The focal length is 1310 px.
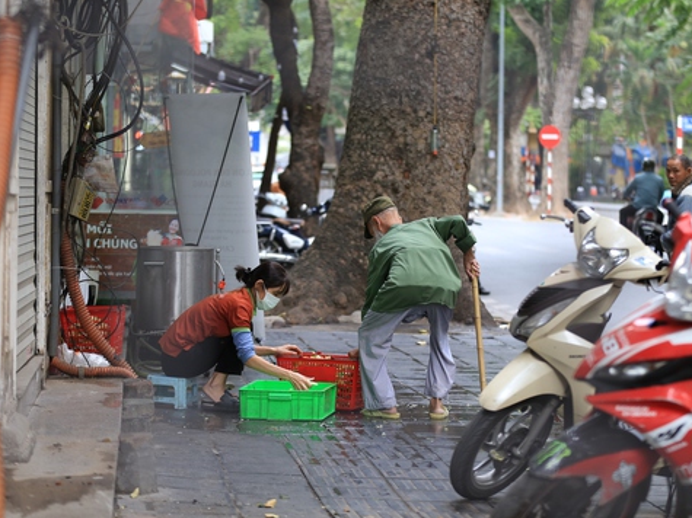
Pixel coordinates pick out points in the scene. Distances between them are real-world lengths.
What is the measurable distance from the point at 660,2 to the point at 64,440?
23661mm

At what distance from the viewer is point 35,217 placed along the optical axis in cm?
752

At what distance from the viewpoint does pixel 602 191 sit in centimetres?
7733

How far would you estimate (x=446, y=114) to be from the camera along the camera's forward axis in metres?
12.8

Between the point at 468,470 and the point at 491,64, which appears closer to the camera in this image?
the point at 468,470

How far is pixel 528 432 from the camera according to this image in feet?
19.2

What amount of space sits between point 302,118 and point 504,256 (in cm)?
519

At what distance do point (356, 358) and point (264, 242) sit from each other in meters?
13.0

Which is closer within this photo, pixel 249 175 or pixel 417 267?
pixel 417 267

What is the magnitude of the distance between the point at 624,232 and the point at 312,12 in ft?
52.0

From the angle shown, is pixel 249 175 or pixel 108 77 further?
pixel 249 175

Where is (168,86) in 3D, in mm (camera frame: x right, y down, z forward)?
(-1976, -1920, 14603)

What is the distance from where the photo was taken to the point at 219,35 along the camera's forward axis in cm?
4578

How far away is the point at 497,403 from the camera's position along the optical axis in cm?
560

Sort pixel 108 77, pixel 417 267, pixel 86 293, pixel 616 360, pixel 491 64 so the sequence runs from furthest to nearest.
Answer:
pixel 491 64 → pixel 86 293 → pixel 108 77 → pixel 417 267 → pixel 616 360

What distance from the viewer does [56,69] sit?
7999 millimetres

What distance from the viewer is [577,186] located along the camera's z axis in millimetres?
72407

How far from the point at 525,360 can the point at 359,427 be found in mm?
2077

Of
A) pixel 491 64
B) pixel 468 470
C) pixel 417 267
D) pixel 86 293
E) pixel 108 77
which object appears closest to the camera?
pixel 468 470

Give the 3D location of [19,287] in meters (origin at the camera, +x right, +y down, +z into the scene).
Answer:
(-1.68, 0.15, 6.79)

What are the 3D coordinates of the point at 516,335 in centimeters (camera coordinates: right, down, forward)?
(79, 36, 605)

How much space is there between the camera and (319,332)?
1227 centimetres

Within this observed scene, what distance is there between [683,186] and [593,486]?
25.4 feet
